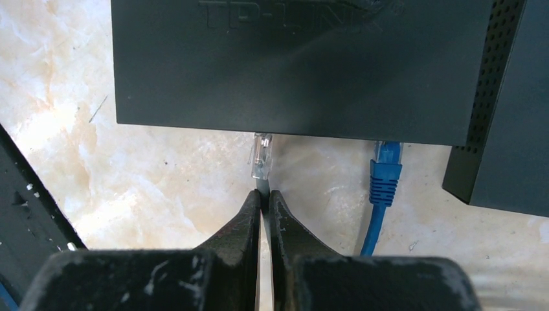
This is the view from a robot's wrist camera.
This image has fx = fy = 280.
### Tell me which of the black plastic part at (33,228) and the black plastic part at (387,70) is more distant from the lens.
The black plastic part at (33,228).

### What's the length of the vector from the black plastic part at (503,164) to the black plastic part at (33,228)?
261 mm.

